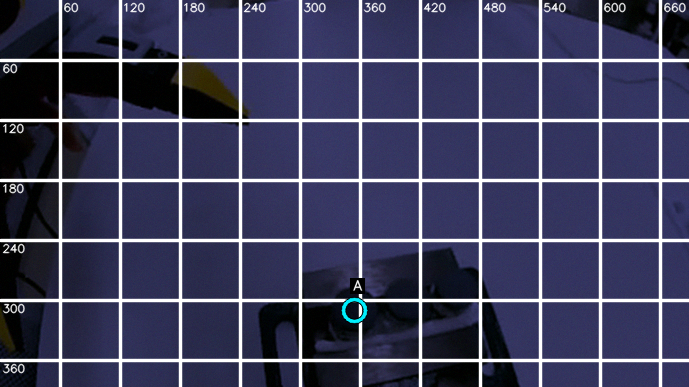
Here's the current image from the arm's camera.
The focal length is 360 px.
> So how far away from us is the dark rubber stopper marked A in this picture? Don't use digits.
fourteen centimetres
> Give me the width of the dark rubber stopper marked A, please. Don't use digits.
two centimetres
